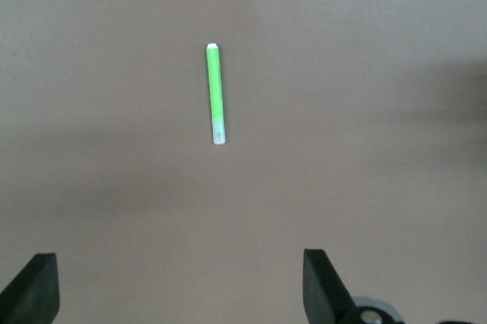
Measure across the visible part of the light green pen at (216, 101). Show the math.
True size: about 13.3 cm
Opposite edges: (211, 43), (220, 143)
Size in the image = sqrt((220 - 211)^2 + (143 - 43)^2) = 100 px
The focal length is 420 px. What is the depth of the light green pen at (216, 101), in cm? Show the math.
Distance = focal length * true size / size in the image = 420 * 13.3 / 100 = 55.9 cm
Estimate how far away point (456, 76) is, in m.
0.534
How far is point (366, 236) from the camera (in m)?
0.566
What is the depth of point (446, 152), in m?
0.546
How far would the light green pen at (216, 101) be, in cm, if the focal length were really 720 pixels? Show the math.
Distance = focal length * true size / size in the image = 720 * 13.3 / 100 = 95.8 cm
